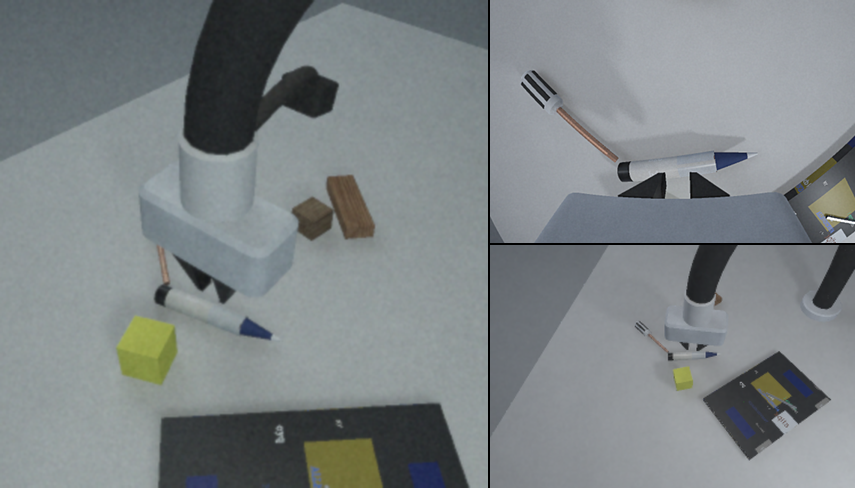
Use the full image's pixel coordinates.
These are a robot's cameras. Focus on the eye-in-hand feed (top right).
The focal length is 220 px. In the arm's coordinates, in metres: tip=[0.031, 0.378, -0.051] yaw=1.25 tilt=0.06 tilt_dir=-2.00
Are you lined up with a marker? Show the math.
Marker: at (679, 164)
Spot straight below the gripper: (679, 167)
Offset right in the picture ≈ 0.000 m
Offset up in the picture ≈ 0.002 m
Picture right, in the arm's axes = (cos(yaw), sin(yaw)) = (cos(1.25), sin(1.25)) = (0.315, 0.949)
Picture up, in the arm's axes = (-sin(yaw), cos(yaw)) = (-0.949, 0.315)
Move = offset right × picture right + offset up × picture up = 0.000 × (0.315, 0.949) + 0.002 × (-0.949, 0.315) = (-0.002, 0.001) m
New position = tip + move = (0.031, 0.378) + (-0.002, 0.001) = (0.029, 0.379) m
Distance to move = √((-0.002)² + 0.001²) = 0.002 m
Lined up (within 0.02 m)? 0.002 < 0.02, so yes
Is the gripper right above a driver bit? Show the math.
Driver bit: at (841, 219)
Spot straight below the gripper: (679, 167)
Offset right in the picture ≈ 0.178 m
Offset up in the picture ≈ -0.092 m
Picture right, in the arm's axes = (cos(yaw), sin(yaw)) = (cos(1.25), sin(1.25)) = (0.315, 0.949)
Picture up, in the arm's axes = (-sin(yaw), cos(yaw)) = (-0.949, 0.315)
Move = offset right × picture right + offset up × picture up = 0.178 × (0.315, 0.949) + (-0.092) × (-0.949, 0.315) = (0.143, 0.140) m
New position = tip + move = (0.031, 0.378) + (0.143, 0.140) = (0.174, 0.518) m
Distance to move = √(0.143² + 0.140²) = 0.200 m
Lined up (within 0.02 m)? 0.200 ≥ 0.02, so no
